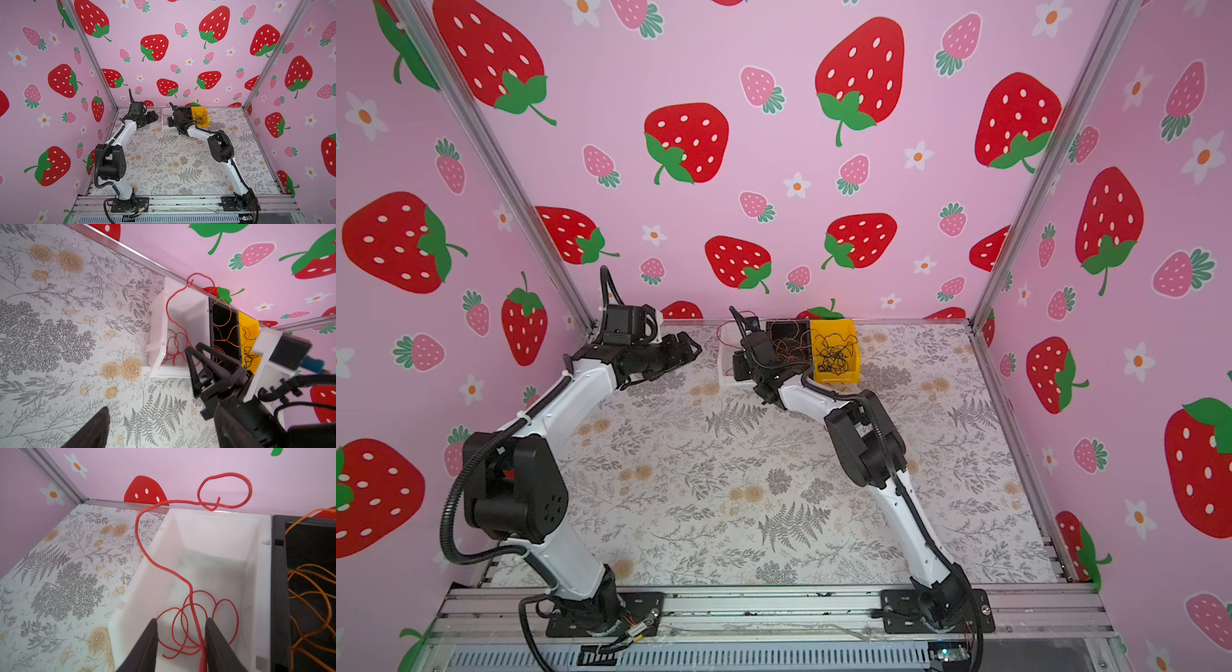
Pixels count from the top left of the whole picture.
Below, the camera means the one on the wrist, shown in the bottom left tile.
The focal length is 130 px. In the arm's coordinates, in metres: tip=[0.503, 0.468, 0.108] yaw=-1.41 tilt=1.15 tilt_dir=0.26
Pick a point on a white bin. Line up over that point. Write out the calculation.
White bin: pixel (258, 558)
Spot straight below the gripper: (195, 640)
Offset right in the picture ~ 0.072 m
Offset up in the picture ~ 0.048 m
Picture right, in the arm's axes = (cos(yaw), sin(yaw)) = (cos(-1.41), sin(-1.41)) = (0.160, -0.987)
Picture up, in the arm's axes = (-sin(yaw), cos(yaw)) = (0.987, 0.160)
Move = offset right * picture right + offset up * picture up = 0.072 * (0.160, -0.987) + 0.048 * (0.987, 0.160) = (0.059, -0.063) m
Target = tip + move = (0.503, 0.468) + (0.059, -0.063) = (0.562, 0.405) m
Length of the move = sqrt(0.059**2 + (-0.063)**2) = 0.086 m
Lined up to begin with (within 0.02 m)? 0.086 >= 0.02, so no
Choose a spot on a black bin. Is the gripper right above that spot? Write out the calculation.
Black bin: pixel (279, 579)
Spot straight below the gripper: (195, 640)
Offset right in the picture ~ 0.078 m
Offset up in the picture ~ 0.028 m
Picture right, in the arm's axes = (cos(yaw), sin(yaw)) = (cos(-1.41), sin(-1.41)) = (0.160, -0.987)
Picture up, in the arm's axes = (-sin(yaw), cos(yaw)) = (0.987, 0.160)
Move = offset right * picture right + offset up * picture up = 0.078 * (0.160, -0.987) + 0.028 * (0.987, 0.160) = (0.040, -0.073) m
Target = tip + move = (0.503, 0.468) + (0.040, -0.073) = (0.543, 0.395) m
Length of the move = sqrt(0.040**2 + (-0.073)**2) = 0.083 m
Lined up (within 0.02 m)? 0.083 >= 0.02, so no
